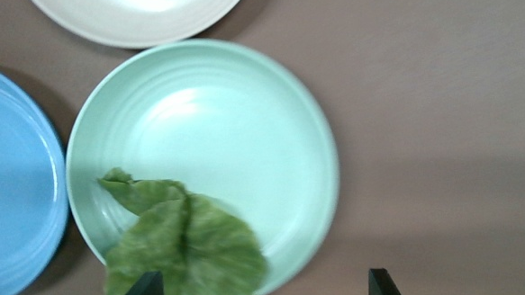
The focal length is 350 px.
Moving sideways, through which edge could the blue plate at (23,201) leave the frame only after the longer trip: left or right? Answer: right
Compared with the right side of the image, does the left side show more or less of the blue plate at (23,201)? Answer: more
Should a hand pushing the lettuce toward the gripper rest on its left side, camera's view? Answer: yes
